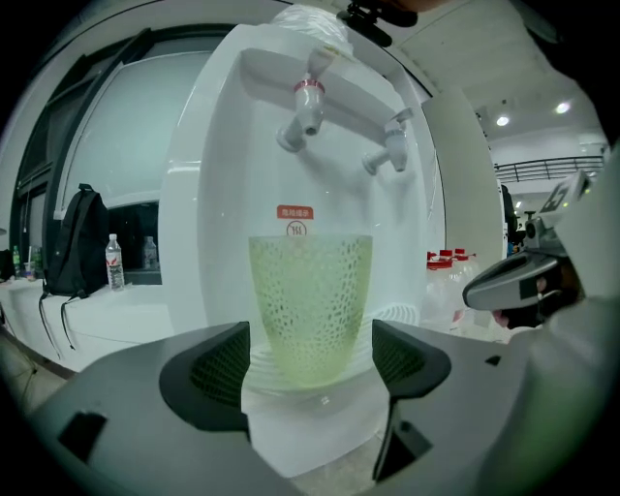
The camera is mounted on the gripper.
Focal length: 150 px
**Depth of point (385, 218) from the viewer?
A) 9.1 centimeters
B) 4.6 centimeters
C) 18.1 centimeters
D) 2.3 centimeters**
C

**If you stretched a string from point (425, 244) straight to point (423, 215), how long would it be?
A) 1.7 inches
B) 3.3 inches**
A

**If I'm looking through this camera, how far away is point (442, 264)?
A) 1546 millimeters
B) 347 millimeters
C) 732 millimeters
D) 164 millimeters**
B

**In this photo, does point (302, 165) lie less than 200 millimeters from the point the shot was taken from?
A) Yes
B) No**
A

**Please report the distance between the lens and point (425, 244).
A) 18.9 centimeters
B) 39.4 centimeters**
A

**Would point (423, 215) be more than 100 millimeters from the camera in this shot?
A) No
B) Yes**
B

